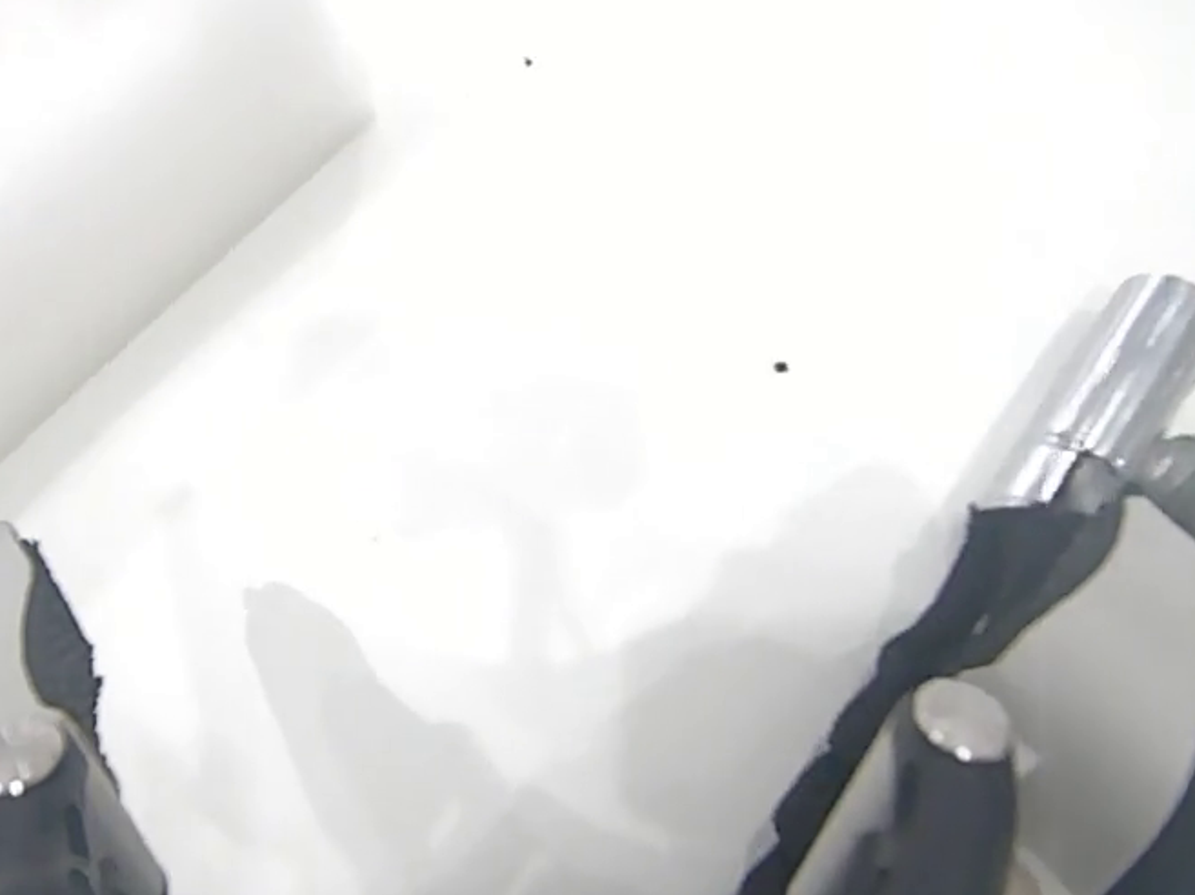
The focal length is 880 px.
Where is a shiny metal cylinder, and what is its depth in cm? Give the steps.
Position in the image: (1143, 357)
Edges: (1054, 371), (1160, 439)
Apparent size = sqrt((1160 - 1054)**2 + (439 - 371)**2) = 126 px
Real size ~ 1.9 cm
Distance = focal length * real size / apparent size = 880 * 1.9 / 126 = 13.3 cm
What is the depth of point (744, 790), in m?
0.147
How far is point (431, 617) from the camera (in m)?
0.158
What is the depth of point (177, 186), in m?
0.151
